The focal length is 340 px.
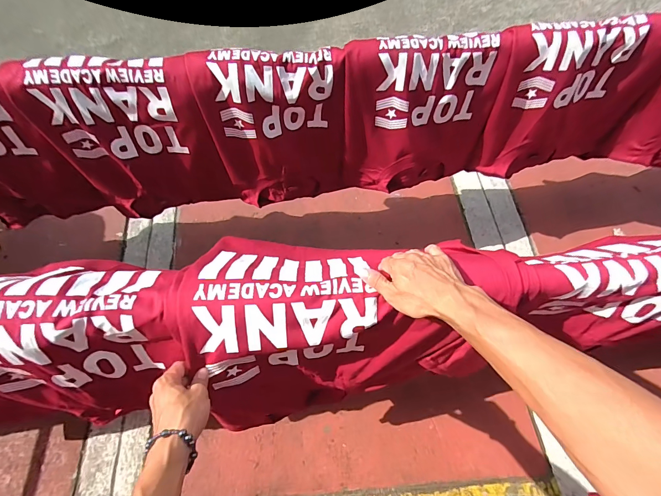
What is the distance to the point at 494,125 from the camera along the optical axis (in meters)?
0.76

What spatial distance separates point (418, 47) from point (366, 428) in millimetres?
916

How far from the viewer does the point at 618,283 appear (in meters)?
0.46

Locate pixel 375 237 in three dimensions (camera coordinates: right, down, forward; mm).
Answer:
(159, -38, 1193)

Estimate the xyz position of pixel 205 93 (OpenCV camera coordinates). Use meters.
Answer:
(-0.231, -0.286, 0.627)

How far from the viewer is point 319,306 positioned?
1.446 ft

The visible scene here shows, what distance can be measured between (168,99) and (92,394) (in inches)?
20.56

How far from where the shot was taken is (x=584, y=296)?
1.570ft

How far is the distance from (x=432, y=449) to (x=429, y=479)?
0.07 meters

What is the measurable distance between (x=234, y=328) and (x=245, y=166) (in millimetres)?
446

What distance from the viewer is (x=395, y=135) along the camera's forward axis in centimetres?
74.0

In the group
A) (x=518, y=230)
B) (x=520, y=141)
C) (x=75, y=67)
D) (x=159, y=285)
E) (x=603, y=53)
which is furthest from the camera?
(x=518, y=230)

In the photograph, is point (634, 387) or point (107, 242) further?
point (107, 242)

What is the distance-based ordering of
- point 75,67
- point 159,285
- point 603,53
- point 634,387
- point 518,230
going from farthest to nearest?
1. point 518,230
2. point 603,53
3. point 75,67
4. point 159,285
5. point 634,387

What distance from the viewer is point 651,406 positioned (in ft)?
0.74

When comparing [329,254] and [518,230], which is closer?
[329,254]

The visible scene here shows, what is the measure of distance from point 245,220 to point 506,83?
90.7 centimetres

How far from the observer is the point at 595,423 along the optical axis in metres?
0.24

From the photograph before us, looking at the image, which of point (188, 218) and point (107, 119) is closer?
point (107, 119)

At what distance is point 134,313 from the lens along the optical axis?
1.429 ft

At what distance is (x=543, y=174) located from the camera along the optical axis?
1267 millimetres

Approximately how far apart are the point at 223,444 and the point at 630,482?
3.027 ft

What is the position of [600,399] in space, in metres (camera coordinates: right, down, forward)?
(0.191, 0.107, 0.239)
